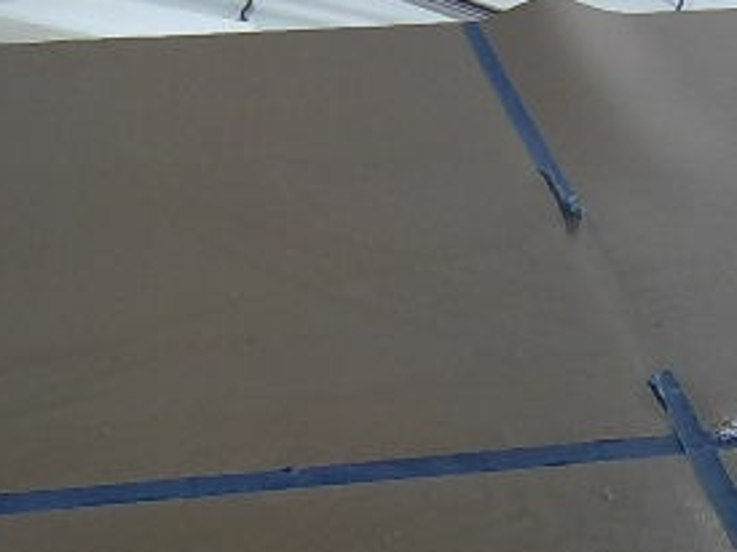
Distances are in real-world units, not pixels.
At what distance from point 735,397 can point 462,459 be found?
10.2cm

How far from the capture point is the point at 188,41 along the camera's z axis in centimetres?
72.3

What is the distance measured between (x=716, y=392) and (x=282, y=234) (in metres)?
0.20

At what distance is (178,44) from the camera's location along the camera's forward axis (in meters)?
0.72

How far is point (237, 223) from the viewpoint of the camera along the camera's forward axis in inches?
21.28

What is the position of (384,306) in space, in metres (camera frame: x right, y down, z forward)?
(0.006, 0.012, 0.482)

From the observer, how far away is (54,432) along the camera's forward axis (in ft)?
1.37

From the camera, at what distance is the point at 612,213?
0.54 metres

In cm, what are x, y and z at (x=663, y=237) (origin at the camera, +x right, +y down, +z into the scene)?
(12.4, -1.6, 52.7)

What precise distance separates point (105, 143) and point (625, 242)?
0.830ft

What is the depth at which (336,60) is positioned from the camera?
69.8cm

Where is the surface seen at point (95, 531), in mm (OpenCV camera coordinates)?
(-83, 78, 374)

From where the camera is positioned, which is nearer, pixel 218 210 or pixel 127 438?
pixel 127 438

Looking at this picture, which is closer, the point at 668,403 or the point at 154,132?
the point at 668,403

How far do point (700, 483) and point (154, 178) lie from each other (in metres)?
0.30

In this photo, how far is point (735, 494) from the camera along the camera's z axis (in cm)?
38.5

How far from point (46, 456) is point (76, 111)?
280 millimetres

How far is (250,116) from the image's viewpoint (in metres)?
0.64

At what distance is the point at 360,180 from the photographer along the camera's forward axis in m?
0.57

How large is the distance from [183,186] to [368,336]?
0.15 metres

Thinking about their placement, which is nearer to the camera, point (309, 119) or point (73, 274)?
point (73, 274)

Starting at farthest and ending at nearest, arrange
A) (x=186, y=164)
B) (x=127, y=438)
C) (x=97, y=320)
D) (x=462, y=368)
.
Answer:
(x=186, y=164)
(x=97, y=320)
(x=462, y=368)
(x=127, y=438)

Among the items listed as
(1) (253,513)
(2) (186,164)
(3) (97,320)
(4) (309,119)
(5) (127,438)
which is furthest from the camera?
(4) (309,119)
